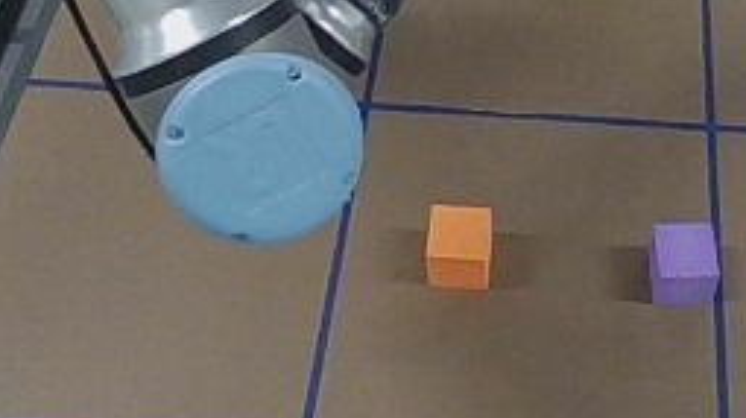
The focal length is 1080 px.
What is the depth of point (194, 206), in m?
0.613
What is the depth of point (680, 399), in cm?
104.6
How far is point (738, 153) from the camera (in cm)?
121.5
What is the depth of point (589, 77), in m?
1.274
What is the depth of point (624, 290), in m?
1.111
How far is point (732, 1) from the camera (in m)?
1.348
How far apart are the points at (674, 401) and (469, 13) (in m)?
0.541
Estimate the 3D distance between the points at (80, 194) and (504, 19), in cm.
52.8
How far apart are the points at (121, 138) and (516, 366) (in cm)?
52.3
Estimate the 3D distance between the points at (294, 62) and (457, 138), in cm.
61.4
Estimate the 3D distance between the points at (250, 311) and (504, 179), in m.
0.303
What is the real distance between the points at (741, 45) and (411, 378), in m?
0.569
